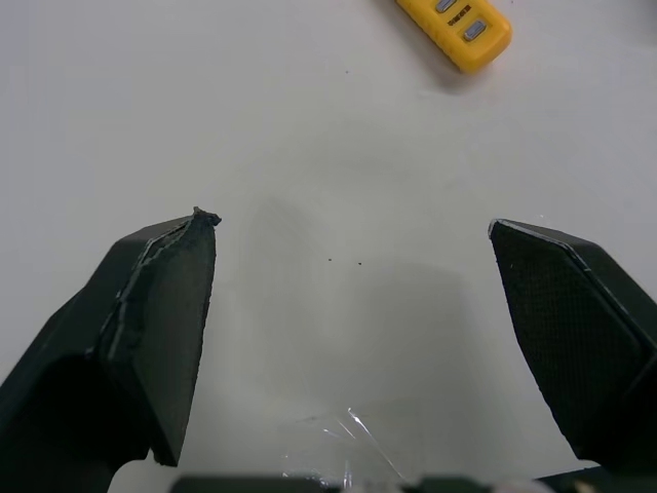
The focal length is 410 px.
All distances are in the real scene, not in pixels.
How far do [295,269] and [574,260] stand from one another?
70mm

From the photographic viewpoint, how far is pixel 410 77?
133mm

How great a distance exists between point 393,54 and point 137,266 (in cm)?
11.2

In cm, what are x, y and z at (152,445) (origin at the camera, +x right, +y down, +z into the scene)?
(-2.8, 3.1, 6.2)

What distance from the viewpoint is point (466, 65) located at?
125 millimetres

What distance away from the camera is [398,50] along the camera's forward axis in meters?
0.136

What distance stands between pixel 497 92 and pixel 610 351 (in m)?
0.093

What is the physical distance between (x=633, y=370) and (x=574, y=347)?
1.1cm

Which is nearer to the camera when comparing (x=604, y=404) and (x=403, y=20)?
(x=604, y=404)

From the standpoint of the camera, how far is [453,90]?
0.129 m

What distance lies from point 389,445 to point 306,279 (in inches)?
1.85

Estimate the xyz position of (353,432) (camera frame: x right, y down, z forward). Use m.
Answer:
(0.006, 0.046, 0.098)

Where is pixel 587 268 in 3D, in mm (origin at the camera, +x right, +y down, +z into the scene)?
(42, 4, 66)

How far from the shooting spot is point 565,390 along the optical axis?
0.070 metres

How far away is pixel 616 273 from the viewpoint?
0.065 meters

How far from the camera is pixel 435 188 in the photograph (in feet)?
0.390

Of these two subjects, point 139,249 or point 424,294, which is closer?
point 139,249

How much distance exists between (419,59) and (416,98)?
15mm

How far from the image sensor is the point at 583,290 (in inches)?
2.56

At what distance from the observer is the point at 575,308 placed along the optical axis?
6.7 centimetres
